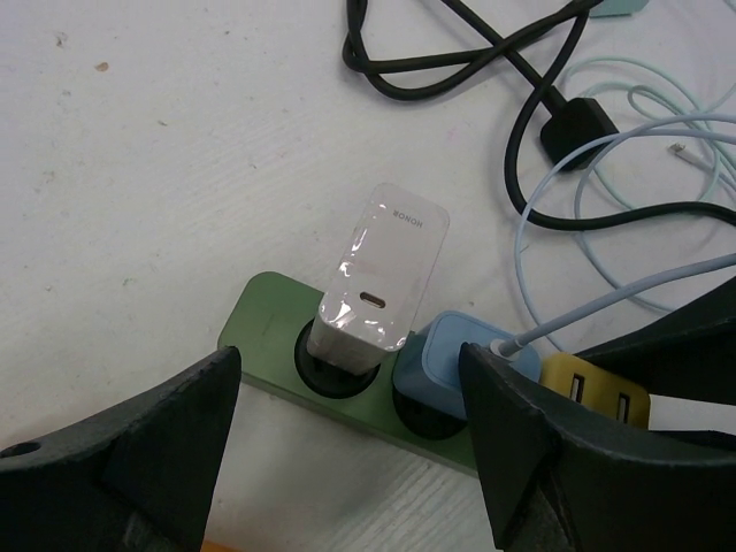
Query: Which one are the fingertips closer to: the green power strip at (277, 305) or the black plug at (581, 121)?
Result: green power strip
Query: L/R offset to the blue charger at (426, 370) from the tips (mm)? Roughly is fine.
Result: 25 to the right
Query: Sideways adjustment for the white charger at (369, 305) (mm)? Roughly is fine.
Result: 6 to the right
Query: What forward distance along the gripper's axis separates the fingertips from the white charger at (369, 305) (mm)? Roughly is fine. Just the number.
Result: 6
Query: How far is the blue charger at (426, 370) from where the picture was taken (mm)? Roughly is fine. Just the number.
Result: 149
